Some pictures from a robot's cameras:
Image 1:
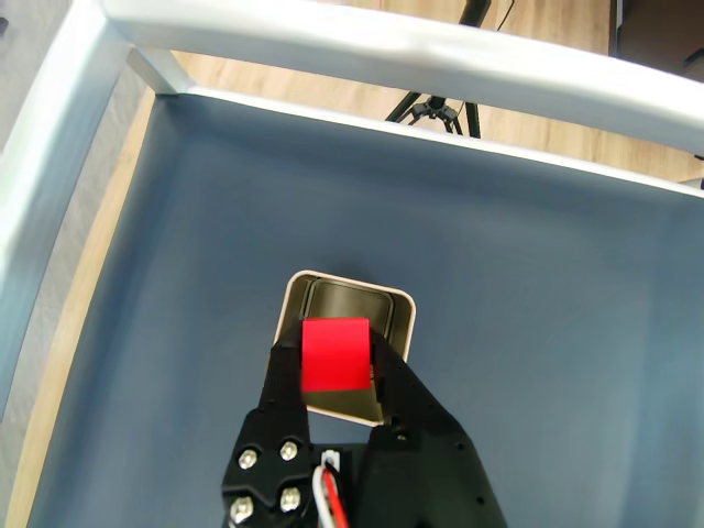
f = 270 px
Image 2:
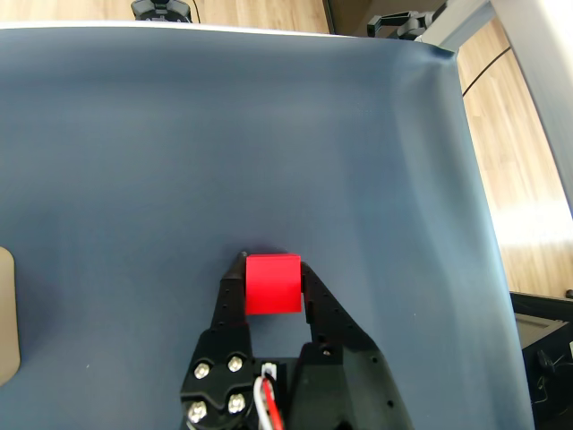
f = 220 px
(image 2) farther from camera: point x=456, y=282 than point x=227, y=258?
yes

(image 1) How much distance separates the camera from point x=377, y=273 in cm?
about 25.8 centimeters

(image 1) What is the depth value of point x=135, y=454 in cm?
about 24.4 centimeters

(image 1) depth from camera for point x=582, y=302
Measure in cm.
about 24.8 centimeters

